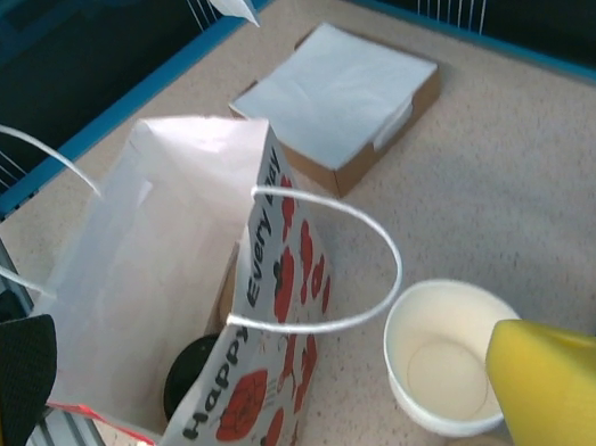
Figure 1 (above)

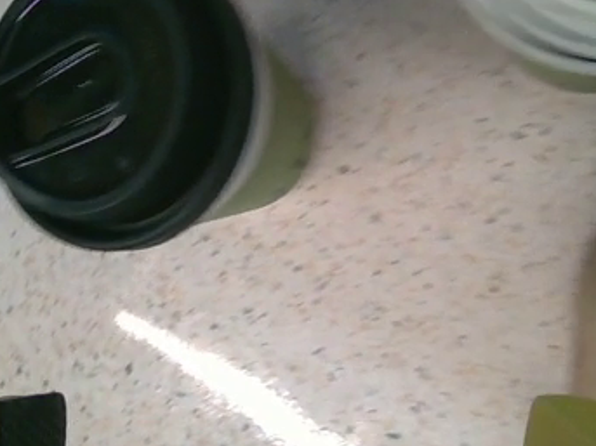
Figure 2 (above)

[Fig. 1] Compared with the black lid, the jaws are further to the right in the image.
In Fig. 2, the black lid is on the left.
